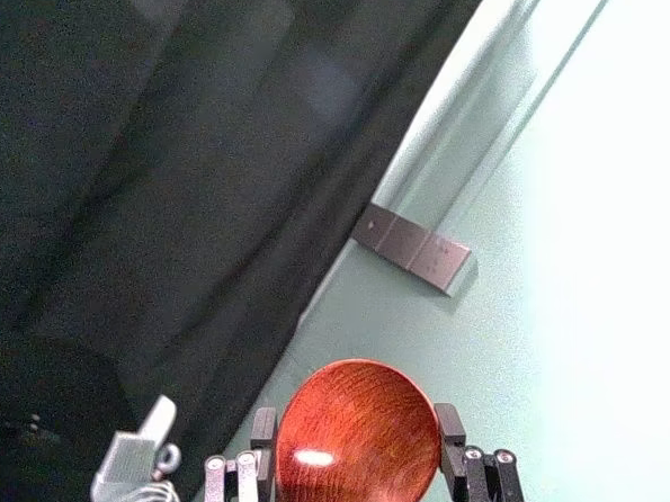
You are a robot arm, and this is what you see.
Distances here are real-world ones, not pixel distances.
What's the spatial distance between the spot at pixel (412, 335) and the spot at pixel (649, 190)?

~44.1 centimeters

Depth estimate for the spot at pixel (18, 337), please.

Estimated at 75.3 centimeters.

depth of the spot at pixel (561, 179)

Its depth is about 76.6 centimeters.

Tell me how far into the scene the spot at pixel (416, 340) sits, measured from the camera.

The depth is 81.9 centimeters.

